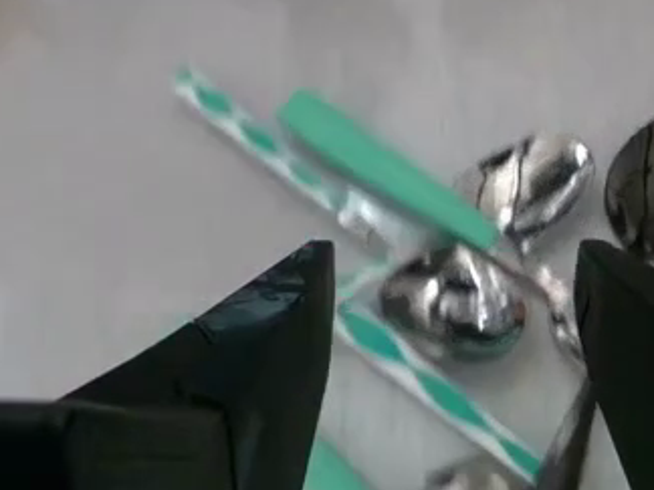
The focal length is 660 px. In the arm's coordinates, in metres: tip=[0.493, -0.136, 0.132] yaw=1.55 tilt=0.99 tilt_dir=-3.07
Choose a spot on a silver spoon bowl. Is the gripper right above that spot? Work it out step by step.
Silver spoon bowl: pixel (447, 303)
Going straight down, the gripper lands at: (475, 442)
Error right in the picture ≈ -0.006 m
Error up in the picture ≈ 0.042 m
Picture right, in the arm's axes = (cos(yaw), sin(yaw)) = (cos(1.55), sin(1.55)) = (0.021, 1.000)
Picture up, in the arm's axes = (-sin(yaw), cos(yaw)) = (-1.000, 0.021)
Move = error right × picture right + error up × picture up = -0.006 × (0.021, 1.000) + 0.042 × (-1.000, 0.021) = (-0.042, -0.005) m
New position = tip + move = (0.493, -0.136) + (-0.042, -0.005) = (0.451, -0.141) m
Distance to move = √((-0.042)² + (-0.005)²) = 0.042 m
Lined up (within 0.02 m)? 0.042 ≥ 0.02, so no
